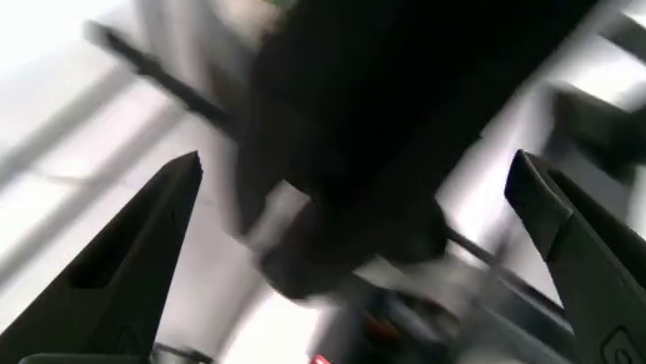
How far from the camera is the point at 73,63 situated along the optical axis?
86.7cm

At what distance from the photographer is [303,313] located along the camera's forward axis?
21.78 inches

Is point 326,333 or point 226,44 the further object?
point 226,44

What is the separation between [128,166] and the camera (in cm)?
82.3

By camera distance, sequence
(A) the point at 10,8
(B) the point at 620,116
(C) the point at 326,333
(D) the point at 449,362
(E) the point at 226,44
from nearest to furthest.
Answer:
1. (D) the point at 449,362
2. (B) the point at 620,116
3. (C) the point at 326,333
4. (E) the point at 226,44
5. (A) the point at 10,8

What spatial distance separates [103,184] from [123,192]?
0.134 feet

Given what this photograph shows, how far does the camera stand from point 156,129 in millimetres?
869

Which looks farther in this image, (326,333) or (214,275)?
(214,275)

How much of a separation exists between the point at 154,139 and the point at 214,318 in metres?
0.39

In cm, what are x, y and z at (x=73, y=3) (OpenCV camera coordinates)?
(-57.8, -41.3, 91.2)

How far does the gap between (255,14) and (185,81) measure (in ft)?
1.54

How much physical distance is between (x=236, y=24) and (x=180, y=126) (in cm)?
38.4

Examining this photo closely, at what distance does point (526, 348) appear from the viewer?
0.38 m

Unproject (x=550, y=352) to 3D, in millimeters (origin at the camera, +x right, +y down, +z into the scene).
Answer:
(217, 163, 388)

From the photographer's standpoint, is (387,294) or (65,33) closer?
(387,294)

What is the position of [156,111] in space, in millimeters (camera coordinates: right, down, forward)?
(-369, -155, 885)

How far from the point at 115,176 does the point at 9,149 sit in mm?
201

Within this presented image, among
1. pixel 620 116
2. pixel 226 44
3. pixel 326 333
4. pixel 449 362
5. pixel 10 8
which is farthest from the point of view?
pixel 10 8

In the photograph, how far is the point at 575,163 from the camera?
45.4cm

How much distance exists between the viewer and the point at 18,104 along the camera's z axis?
2.636 ft

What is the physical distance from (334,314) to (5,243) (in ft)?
1.99

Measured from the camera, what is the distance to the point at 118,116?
2.810 ft

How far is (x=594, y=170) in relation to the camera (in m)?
0.45
